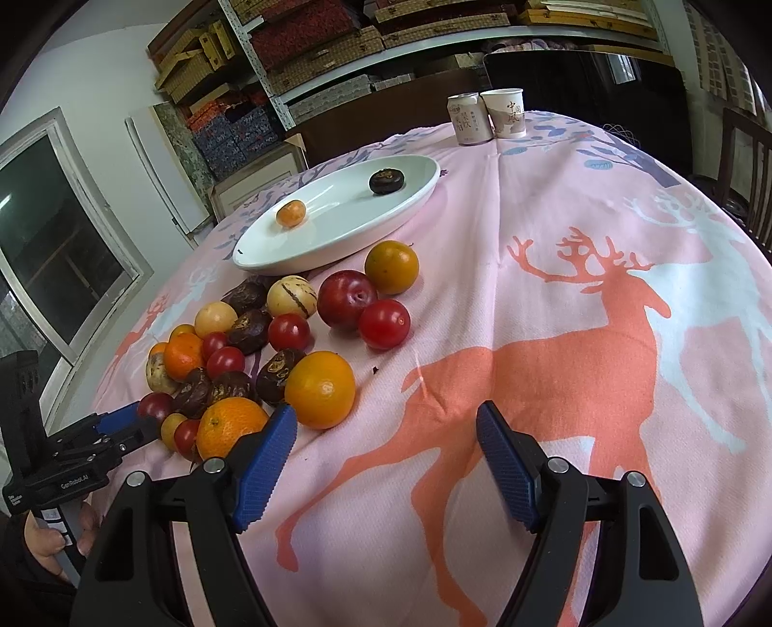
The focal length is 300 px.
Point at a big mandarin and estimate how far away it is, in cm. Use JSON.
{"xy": [320, 390], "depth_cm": 13.5}
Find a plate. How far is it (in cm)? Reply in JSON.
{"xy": [347, 218], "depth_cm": 32.4}
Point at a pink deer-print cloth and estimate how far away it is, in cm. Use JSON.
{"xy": [585, 293], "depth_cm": 14.5}
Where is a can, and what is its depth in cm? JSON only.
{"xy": [467, 109], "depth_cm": 37.0}
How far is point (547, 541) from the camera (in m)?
0.044
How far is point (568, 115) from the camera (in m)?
0.772
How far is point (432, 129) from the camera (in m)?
0.567
